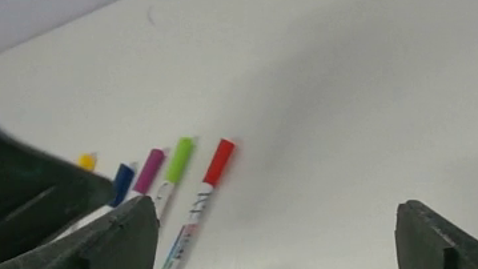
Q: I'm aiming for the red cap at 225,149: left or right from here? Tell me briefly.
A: Left, judging by the image.
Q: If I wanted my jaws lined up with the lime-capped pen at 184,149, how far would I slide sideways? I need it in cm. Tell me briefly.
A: 9.3 cm to the left or so.
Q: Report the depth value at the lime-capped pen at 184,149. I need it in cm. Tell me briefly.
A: Somewhere near 44.8 cm.
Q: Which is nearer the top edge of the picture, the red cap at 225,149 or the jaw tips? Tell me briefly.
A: The red cap at 225,149 is closer to the top edge than the jaw tips.
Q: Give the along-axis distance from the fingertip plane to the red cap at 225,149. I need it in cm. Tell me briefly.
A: Approx. 18.5 cm.
